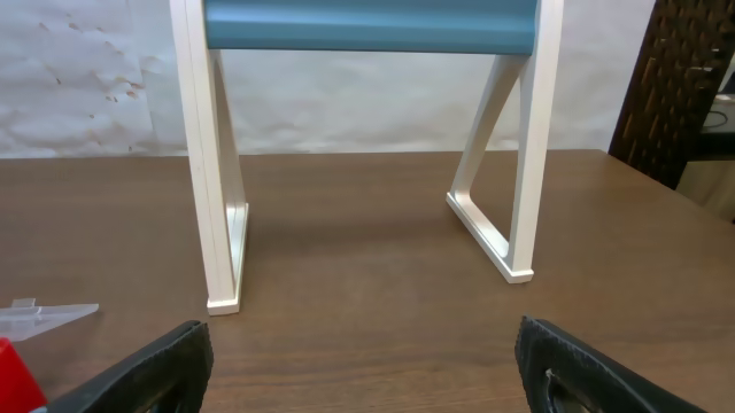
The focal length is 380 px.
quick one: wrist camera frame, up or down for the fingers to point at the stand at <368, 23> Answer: Up.
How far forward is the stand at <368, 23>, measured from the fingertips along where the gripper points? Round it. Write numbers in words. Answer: Twenty-four centimetres.
